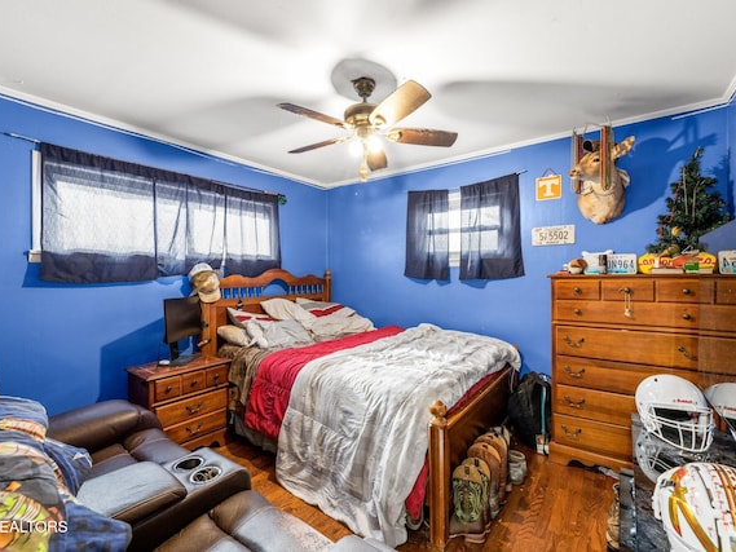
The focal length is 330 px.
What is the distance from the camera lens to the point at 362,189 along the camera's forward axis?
419cm

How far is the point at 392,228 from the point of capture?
3.95 metres

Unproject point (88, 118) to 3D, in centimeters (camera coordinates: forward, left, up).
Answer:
(242, 209, 118)

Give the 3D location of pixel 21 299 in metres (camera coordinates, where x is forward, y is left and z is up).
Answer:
(2.16, 2.31, -0.15)

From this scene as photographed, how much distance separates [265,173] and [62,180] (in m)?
1.80

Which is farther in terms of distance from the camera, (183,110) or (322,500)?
(183,110)

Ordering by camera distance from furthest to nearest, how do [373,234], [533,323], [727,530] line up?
[373,234] → [533,323] → [727,530]

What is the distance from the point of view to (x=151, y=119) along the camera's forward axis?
2.54m

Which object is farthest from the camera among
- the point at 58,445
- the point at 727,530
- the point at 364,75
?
the point at 364,75

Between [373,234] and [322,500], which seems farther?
[373,234]

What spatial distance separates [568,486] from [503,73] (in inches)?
106

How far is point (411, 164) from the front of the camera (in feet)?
12.2

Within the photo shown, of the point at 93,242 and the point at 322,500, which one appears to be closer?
the point at 322,500

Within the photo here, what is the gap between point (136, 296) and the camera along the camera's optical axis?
2.71 meters

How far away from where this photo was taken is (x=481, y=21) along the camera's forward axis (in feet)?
5.13

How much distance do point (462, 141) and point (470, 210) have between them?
0.69 m

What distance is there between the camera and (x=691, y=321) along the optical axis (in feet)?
6.67

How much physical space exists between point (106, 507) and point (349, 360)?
1.51 metres

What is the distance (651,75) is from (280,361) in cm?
310

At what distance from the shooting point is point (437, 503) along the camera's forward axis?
170 cm

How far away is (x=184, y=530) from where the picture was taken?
123cm

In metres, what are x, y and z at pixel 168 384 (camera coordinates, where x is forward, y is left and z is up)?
(2.32, 1.42, -0.77)

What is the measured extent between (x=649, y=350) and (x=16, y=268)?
421 centimetres
